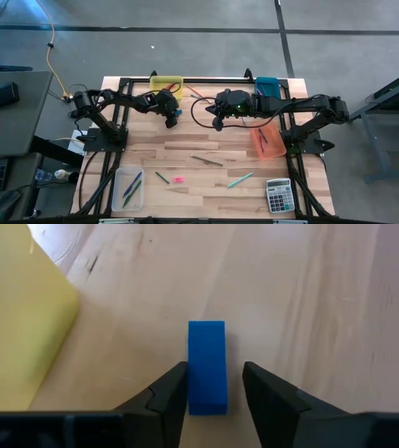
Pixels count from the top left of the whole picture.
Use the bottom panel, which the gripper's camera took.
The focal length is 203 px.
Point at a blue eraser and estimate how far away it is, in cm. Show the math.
Position in the image: (205, 366)
Opposite edges: (206, 321), (208, 415)
Size in pixels = sqrt((208 - 206)^2 + (415 - 321)^2) = 94 px
Real size: about 4.3 cm
Distance from the camera = focal length * real size / size in pixels = 203 * 4.3 / 94 = 9.3 cm
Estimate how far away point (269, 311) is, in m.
0.11
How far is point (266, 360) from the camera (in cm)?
10.4
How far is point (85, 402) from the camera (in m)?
0.10
